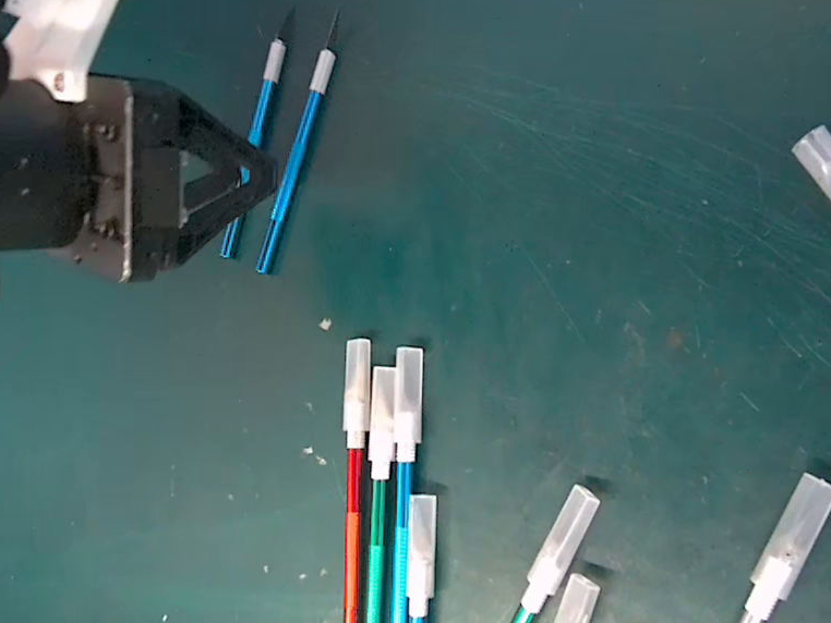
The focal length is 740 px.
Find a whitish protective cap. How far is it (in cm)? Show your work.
Location: (577, 516)
Opposite edges: (528, 611), (588, 491)
Apparent size = sqrt((588 - 528)**2 + (611 - 491)**2) = 134 px
Physical size ~ 5.1 cm
Distance = focal length * physical size / apparent size = 740 * 5.1 / 134 = 28.2 cm
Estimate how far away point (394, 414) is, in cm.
33.6
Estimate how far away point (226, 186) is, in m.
0.307
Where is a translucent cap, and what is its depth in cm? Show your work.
Location: (409, 353)
Opposite edges: (406, 462), (410, 347)
Apparent size = sqrt((410 - 406)**2 + (462 - 347)**2) = 115 px
Physical size ~ 4.9 cm
Distance = focal length * physical size / apparent size = 740 * 4.9 / 115 = 31.5 cm
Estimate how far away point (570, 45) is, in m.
0.324
